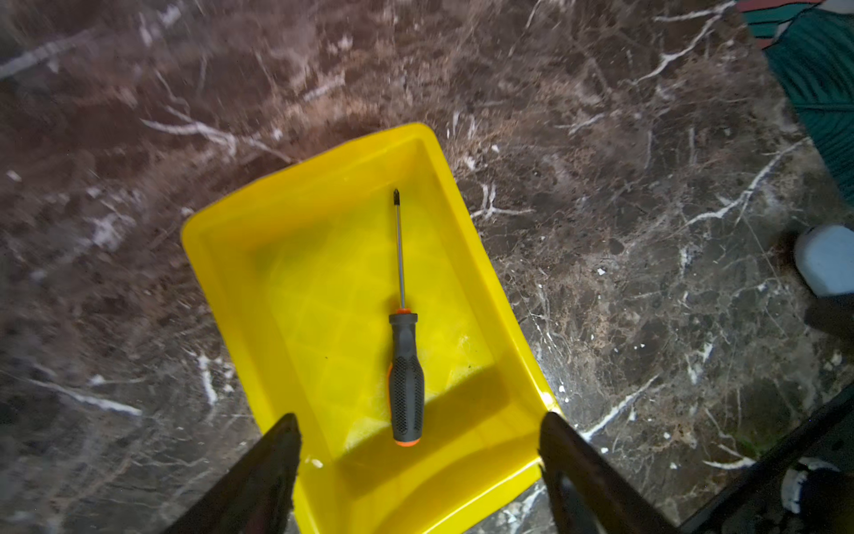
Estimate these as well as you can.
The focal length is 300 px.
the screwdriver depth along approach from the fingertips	4.4 in
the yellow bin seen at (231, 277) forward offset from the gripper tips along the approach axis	4.8 in
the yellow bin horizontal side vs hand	Left
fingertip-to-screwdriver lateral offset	0.3 in to the left
